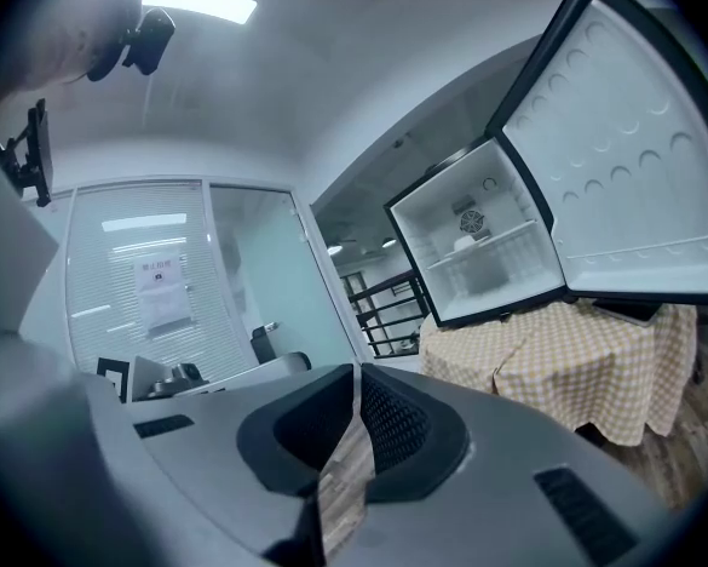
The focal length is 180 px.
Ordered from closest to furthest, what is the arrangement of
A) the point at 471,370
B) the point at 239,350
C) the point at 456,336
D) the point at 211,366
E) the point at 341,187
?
the point at 471,370 < the point at 456,336 < the point at 211,366 < the point at 239,350 < the point at 341,187

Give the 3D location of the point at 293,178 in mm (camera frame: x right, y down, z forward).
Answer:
(-715, -1228, 1918)

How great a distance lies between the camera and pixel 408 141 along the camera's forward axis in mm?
2417

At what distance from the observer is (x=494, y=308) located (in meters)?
0.45

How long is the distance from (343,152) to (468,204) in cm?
154.3

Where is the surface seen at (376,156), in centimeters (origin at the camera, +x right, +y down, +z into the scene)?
(22.5, -124.1, 157.2)

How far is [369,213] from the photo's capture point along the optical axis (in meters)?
3.96

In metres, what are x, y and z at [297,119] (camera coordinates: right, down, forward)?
(-0.778, -2.213, 1.912)

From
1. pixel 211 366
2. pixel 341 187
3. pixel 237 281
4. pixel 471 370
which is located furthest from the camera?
pixel 341 187

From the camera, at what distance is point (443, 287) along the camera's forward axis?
63.3cm

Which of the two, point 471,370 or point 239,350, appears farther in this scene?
point 239,350

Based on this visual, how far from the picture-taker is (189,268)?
1.01 m

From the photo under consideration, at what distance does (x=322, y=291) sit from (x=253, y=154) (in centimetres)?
171.1

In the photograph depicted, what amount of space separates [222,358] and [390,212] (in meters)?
1.29

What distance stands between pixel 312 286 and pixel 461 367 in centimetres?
158.1

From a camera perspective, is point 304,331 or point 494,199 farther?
point 304,331

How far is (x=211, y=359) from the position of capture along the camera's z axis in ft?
3.14

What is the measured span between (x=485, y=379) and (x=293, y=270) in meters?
1.68

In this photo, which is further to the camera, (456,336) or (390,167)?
(390,167)

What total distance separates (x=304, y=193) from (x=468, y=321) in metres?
2.09

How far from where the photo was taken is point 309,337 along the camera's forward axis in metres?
1.63

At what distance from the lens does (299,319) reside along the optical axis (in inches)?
64.00

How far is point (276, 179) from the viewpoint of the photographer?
1.75m
